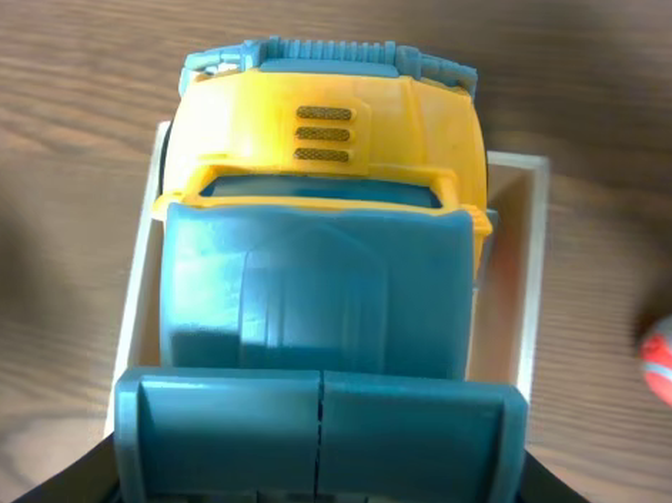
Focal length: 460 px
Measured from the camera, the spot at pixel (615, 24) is 12.7in away.
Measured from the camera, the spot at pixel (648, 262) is 12.1in away.
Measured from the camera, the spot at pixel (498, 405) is 2.3in away.
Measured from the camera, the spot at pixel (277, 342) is 2.6in away.
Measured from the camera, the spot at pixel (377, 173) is 2.9in away.
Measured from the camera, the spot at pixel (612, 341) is 12.0in away.
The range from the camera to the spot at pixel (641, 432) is 11.7in.
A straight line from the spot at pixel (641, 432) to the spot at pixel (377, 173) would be 12.4in long.
